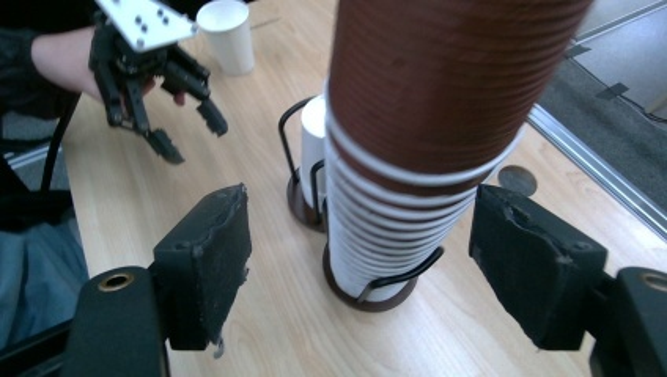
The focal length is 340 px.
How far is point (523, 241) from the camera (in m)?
0.076
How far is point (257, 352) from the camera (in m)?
0.347
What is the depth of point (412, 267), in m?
0.258
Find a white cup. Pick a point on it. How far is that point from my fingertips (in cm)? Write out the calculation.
Where the fingertips would meet: pixel (359, 208), depth ≈ 11.2 cm
White cup: pixel (236, 58), depth ≈ 52.5 cm
Forward = object depth - fingertip depth = 52.5 - 11.2 = 41.3 cm
Right of the fingertips ≈ -15.6 cm
Down from the fingertips ≈ -20.6 cm
Total distance = sqrt(forward^2 + right^2 + down^2) = sqrt(41.3^2 + (-15.6)^2 + (-20.6)^2) = 48.7 cm
